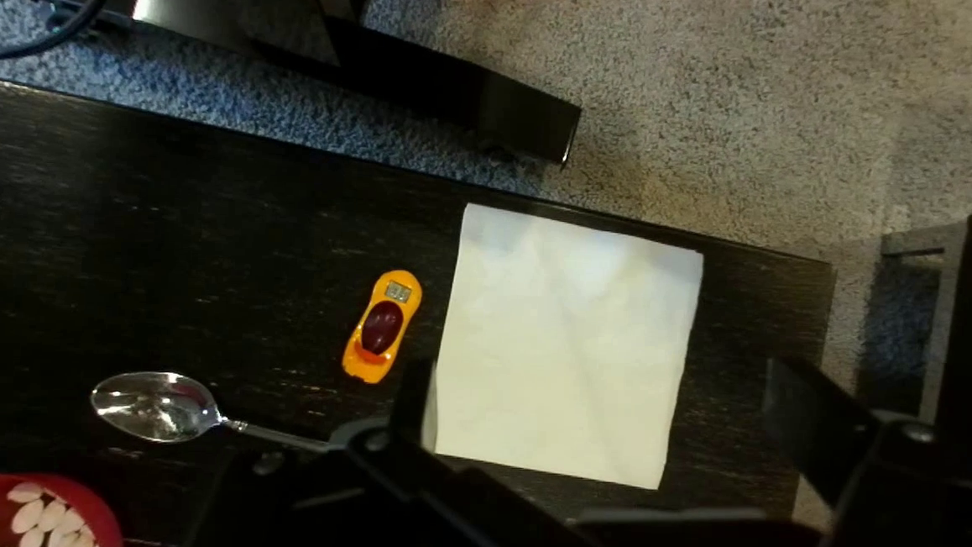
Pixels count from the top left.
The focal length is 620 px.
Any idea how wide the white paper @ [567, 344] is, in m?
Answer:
0.165 meters
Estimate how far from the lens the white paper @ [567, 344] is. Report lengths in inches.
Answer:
16.3 inches
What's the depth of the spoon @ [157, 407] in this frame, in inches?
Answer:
14.8 inches
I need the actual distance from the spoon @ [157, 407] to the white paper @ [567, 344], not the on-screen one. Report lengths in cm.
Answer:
26.0 centimeters
